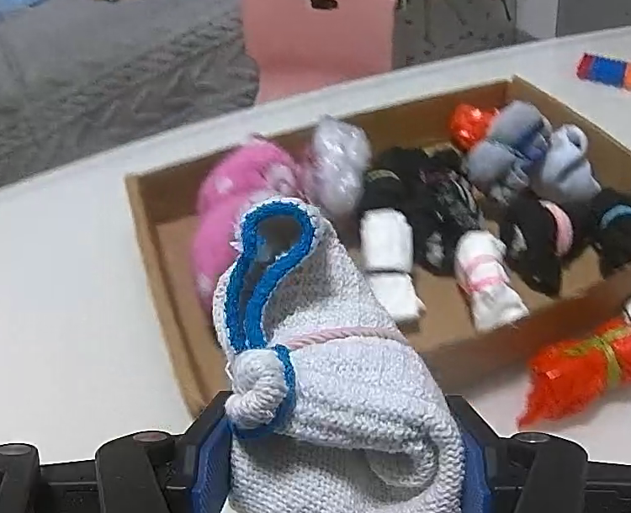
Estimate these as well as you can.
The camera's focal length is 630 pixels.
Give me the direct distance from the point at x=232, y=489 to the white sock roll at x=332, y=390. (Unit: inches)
1.2 inches
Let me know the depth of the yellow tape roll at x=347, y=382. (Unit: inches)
No yellow tape roll in view, so I can't say.
